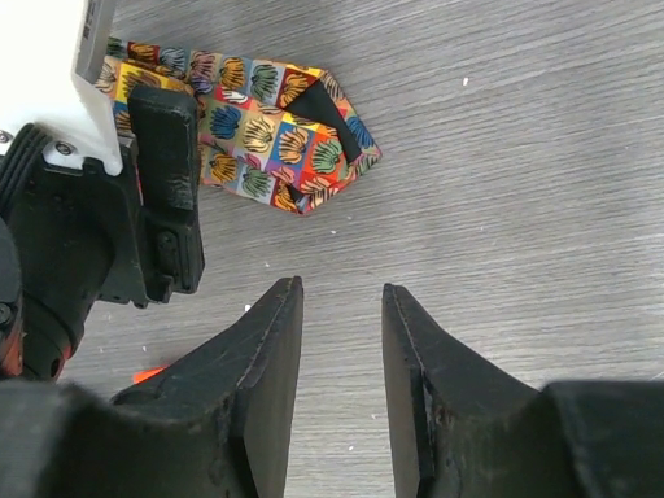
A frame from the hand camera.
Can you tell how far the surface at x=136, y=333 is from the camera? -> 36.1 cm
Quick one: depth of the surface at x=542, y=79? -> 26.1 cm
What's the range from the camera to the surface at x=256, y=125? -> 30.3 cm
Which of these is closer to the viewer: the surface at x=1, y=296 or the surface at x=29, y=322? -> The surface at x=1, y=296
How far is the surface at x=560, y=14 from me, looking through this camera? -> 25.6 cm
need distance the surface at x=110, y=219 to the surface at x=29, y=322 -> 4.7 cm
